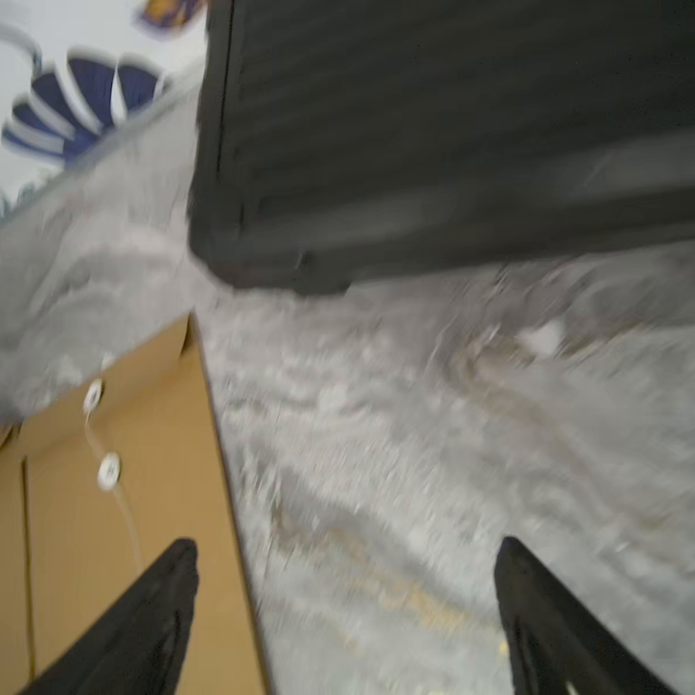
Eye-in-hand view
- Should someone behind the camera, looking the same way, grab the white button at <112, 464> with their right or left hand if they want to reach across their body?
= right
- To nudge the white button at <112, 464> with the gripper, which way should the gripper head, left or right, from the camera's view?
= left
